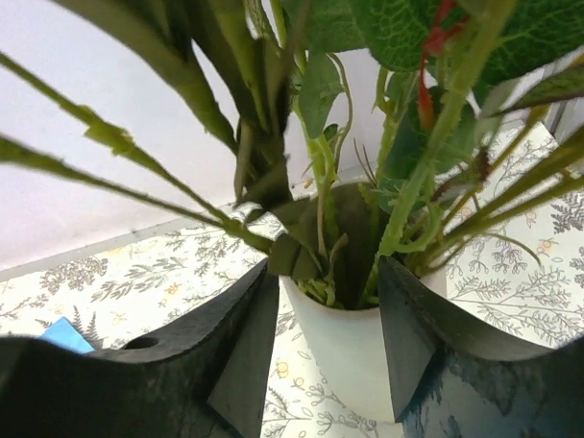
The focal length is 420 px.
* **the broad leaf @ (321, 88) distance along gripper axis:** 0.052 meters
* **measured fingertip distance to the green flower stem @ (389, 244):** 0.024 meters
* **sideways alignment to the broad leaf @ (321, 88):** left: 0.002 meters
